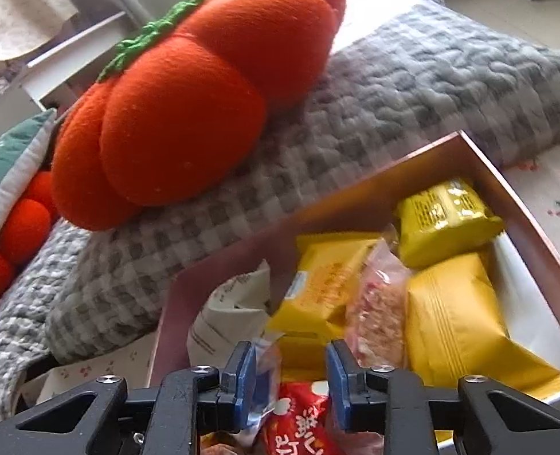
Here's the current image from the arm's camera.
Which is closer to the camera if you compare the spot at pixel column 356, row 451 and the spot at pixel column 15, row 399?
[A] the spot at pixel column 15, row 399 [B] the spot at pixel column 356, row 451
B

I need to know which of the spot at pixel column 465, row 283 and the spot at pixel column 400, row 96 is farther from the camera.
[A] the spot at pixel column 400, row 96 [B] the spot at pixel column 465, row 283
A

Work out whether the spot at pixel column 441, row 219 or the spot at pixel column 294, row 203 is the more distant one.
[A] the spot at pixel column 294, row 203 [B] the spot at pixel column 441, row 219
A

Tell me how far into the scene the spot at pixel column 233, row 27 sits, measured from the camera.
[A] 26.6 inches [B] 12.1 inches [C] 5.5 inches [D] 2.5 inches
B

